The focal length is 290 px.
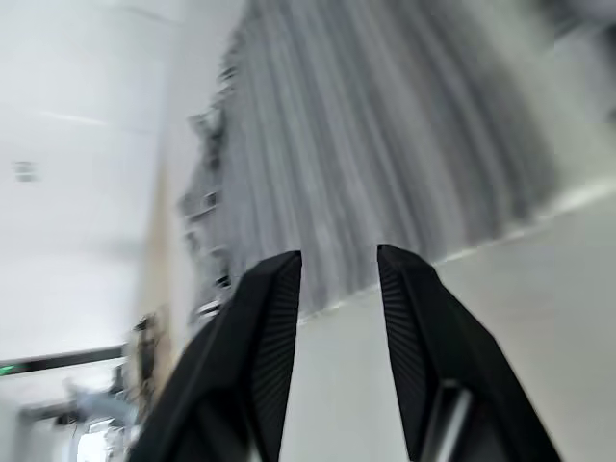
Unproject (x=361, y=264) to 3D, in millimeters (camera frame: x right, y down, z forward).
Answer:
(22, 9, 145)

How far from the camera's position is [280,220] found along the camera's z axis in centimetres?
21.0

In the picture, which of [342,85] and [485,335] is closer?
[485,335]

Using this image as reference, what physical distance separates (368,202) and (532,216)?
66 millimetres

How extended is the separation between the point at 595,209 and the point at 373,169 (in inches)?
3.29

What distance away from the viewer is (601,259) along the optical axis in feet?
0.310

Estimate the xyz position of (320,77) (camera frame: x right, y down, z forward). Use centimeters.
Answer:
(0.1, -10.9, 18.8)

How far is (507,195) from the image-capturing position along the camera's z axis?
0.104 meters

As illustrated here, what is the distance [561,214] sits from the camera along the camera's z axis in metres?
0.099

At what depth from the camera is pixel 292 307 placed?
7.9 cm

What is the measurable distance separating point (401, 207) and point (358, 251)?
3.2cm

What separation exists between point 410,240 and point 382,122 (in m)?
0.061

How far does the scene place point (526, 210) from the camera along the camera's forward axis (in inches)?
4.01

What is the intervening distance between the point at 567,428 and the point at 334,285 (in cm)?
10.7

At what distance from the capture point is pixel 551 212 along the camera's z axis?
0.100 m

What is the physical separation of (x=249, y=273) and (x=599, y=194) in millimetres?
113

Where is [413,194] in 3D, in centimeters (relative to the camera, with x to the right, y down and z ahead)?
(4.1, -2.2, 12.4)

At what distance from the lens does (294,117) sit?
0.209m

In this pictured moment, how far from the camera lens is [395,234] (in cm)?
12.9
